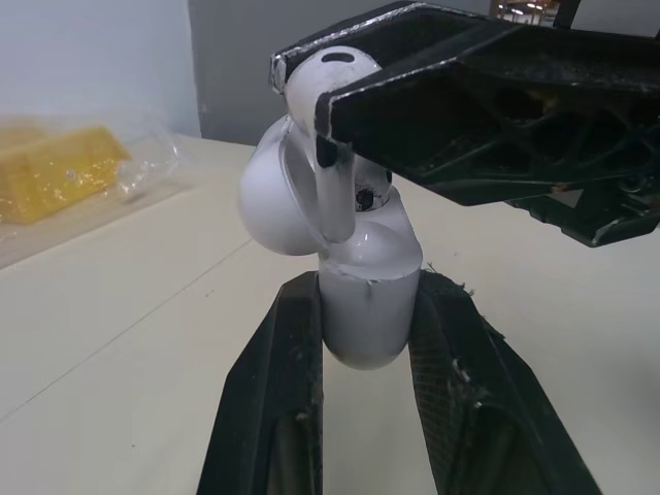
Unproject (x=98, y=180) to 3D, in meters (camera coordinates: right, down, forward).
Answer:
(-0.257, -0.072, 0.446)

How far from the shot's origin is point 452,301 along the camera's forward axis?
75 mm

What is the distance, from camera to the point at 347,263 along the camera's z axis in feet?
0.24

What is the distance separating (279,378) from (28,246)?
0.41m

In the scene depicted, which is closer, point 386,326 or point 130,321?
point 386,326

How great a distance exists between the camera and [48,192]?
1.357ft

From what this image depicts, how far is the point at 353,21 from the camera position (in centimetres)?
7.5

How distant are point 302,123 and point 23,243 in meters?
0.42

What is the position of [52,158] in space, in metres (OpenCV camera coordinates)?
(-0.289, -0.091, 0.416)

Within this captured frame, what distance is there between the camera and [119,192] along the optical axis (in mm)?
454

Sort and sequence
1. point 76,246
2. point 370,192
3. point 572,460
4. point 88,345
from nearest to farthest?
point 572,460 < point 370,192 < point 88,345 < point 76,246

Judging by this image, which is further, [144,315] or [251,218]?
[144,315]

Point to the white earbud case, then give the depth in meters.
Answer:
(366, 294), 0.074 meters

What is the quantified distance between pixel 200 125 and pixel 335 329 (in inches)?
31.90

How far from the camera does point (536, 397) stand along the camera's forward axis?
0.06 m

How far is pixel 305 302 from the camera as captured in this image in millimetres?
76

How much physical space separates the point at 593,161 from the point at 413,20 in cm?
4.0

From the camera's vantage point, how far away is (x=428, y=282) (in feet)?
0.27
